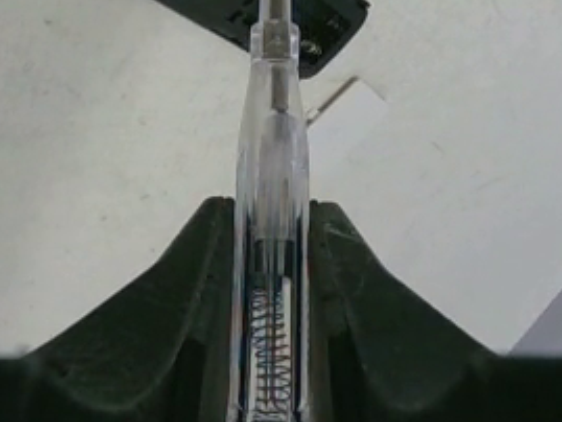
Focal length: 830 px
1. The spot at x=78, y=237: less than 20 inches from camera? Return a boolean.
True
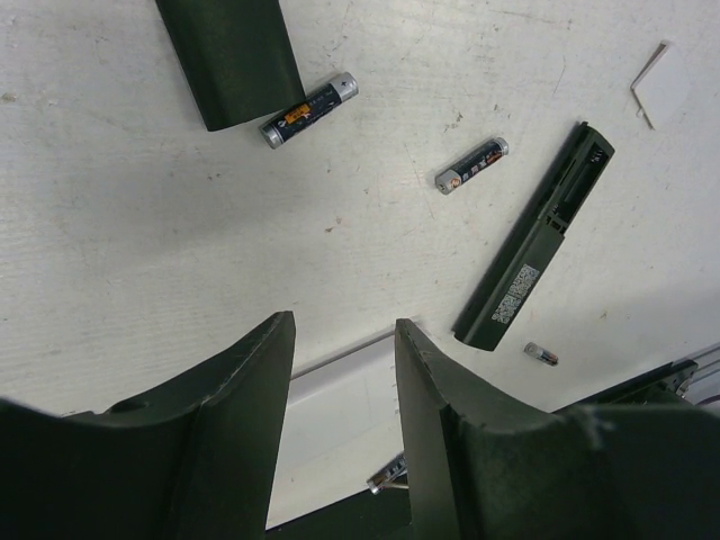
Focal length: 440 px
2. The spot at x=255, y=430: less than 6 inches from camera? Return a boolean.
True
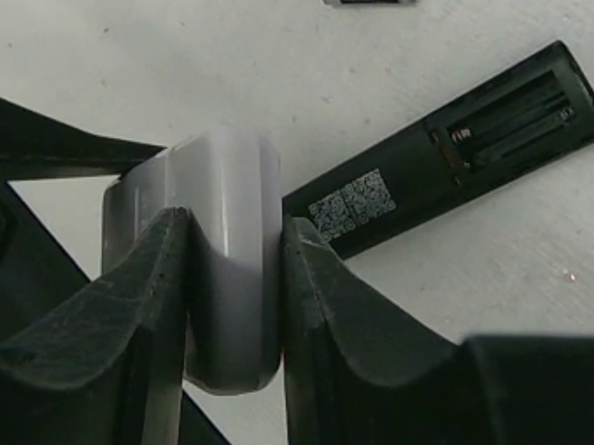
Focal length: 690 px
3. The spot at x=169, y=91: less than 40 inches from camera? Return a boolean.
True
